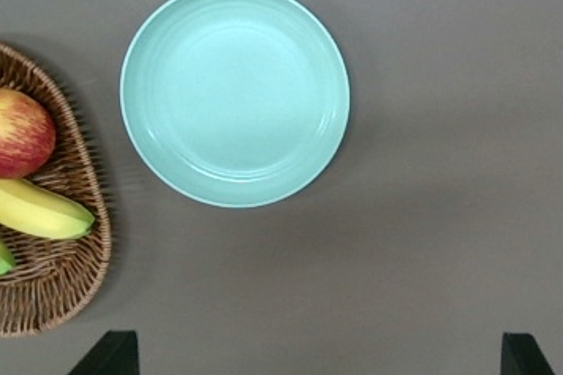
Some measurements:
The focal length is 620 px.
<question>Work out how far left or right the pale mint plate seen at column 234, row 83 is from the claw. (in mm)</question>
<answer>102 millimetres to the left</answer>
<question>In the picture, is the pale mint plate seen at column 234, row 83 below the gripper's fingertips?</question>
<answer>no</answer>
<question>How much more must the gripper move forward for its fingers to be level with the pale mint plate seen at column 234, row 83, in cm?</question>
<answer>38.4 centimetres</answer>
